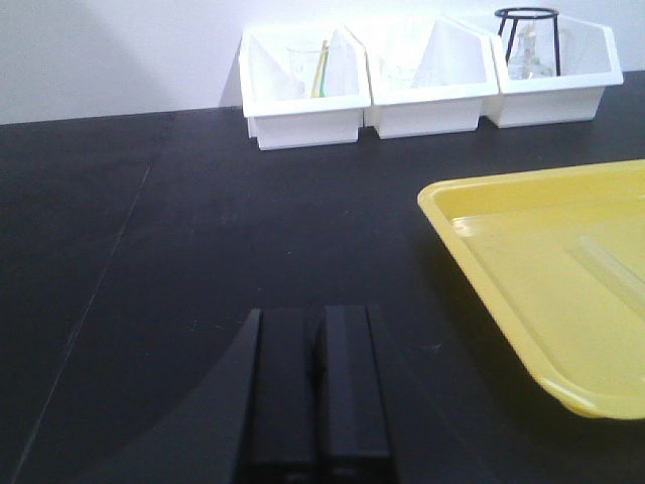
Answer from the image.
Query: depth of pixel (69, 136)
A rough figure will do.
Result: 74 cm
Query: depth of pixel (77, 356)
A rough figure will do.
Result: 35 cm
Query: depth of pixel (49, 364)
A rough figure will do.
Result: 35 cm
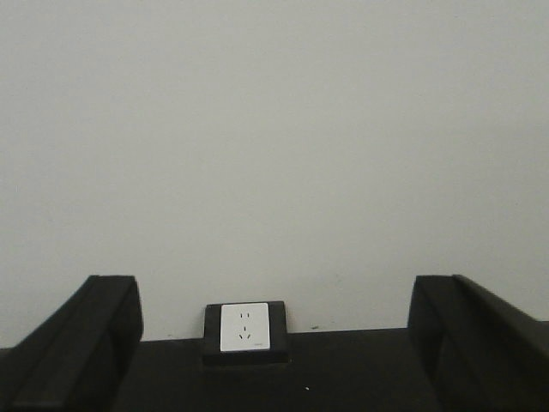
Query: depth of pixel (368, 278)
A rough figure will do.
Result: 80 cm
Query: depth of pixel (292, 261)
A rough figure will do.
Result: 79 cm
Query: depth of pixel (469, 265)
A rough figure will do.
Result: 80 cm
